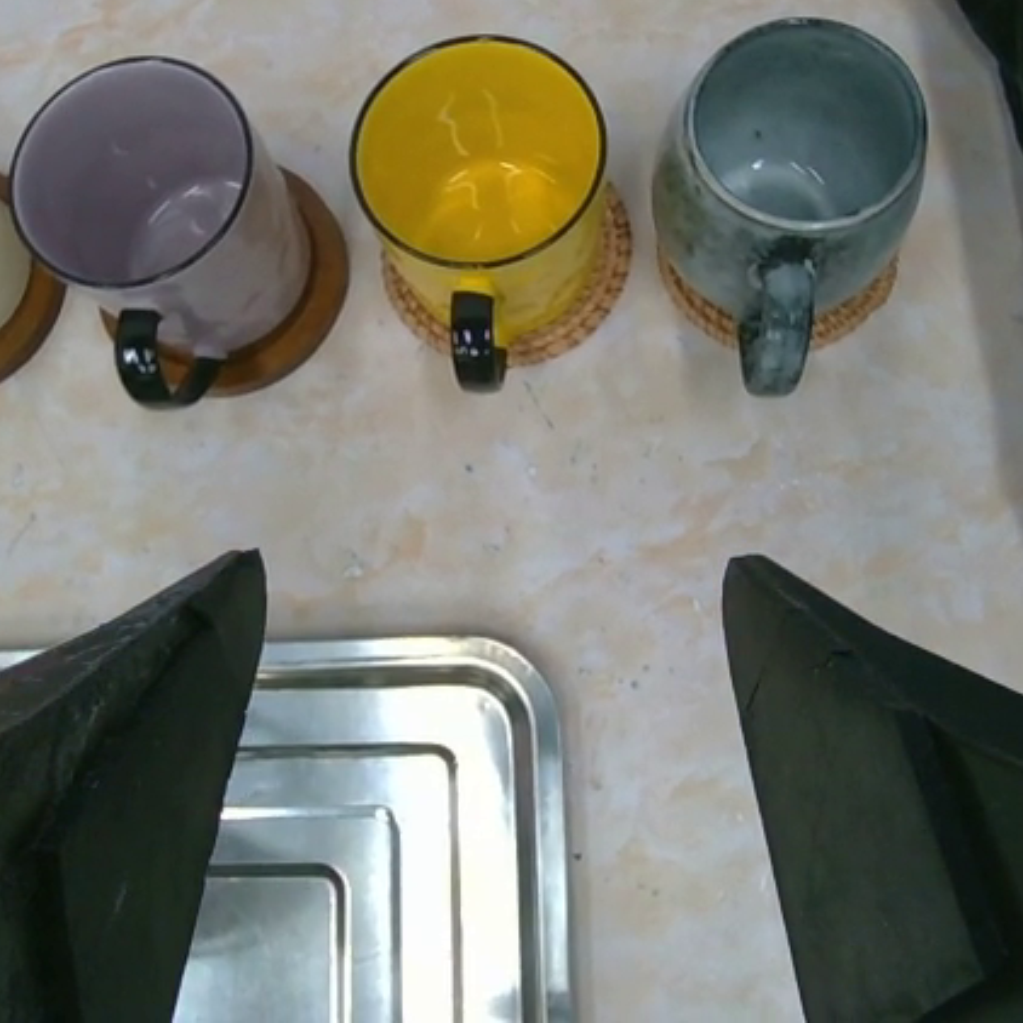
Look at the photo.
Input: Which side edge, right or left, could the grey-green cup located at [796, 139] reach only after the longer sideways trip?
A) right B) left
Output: B
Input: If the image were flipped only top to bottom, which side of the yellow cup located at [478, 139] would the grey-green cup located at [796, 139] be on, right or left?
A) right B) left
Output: A
